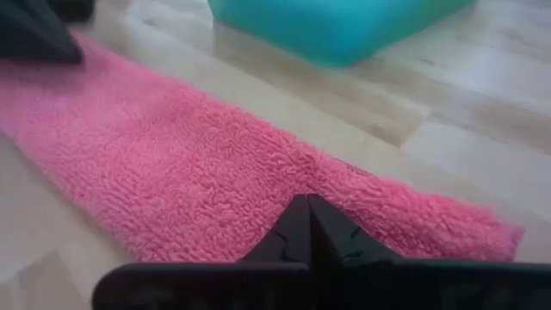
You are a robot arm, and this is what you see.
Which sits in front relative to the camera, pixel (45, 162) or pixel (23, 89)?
pixel (45, 162)
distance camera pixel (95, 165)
13.4 centimetres
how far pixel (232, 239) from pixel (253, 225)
1.0 centimetres
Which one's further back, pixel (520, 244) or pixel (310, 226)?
pixel (520, 244)
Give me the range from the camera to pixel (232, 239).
10.8 centimetres
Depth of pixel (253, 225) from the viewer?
11.1 centimetres
